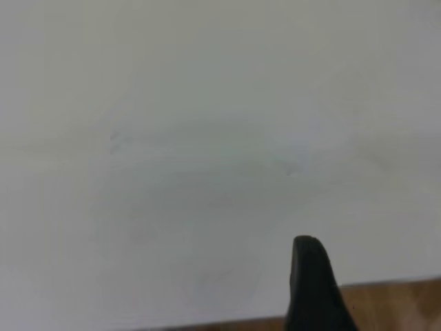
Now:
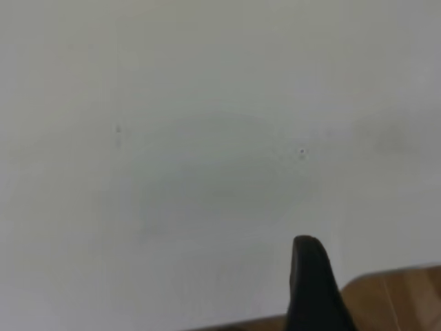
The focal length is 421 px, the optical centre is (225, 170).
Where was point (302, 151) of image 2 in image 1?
[290, 164]
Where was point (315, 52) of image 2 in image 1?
[309, 70]
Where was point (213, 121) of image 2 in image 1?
[207, 129]
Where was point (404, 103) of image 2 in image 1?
[391, 125]
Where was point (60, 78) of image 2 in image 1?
[61, 77]
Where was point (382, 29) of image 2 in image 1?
[375, 52]
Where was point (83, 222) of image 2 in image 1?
[73, 218]
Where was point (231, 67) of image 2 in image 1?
[228, 77]
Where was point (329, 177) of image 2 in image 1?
[315, 191]
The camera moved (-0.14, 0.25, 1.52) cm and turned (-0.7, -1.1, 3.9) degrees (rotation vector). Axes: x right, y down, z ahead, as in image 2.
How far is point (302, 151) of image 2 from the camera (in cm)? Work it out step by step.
Same point in image 1: (290, 164)
Lens distortion: small
Corrected for the turn = (290, 164) rotated by (0.7, 1.1, -3.9) degrees = (298, 154)
Shift in x = 298 - 302 = -4 px, too small to triangulate
Estimated depth ≈ 46.6 cm
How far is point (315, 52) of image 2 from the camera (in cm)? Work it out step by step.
Same point in image 1: (309, 70)
Lens distortion: small
Corrected for the turn = (309, 70) rotated by (0.7, 1.1, -3.9) degrees = (310, 58)
Shift in y = 58 - 52 = 6 px, too small to triangulate
Estimated depth ≈ 51.9 cm
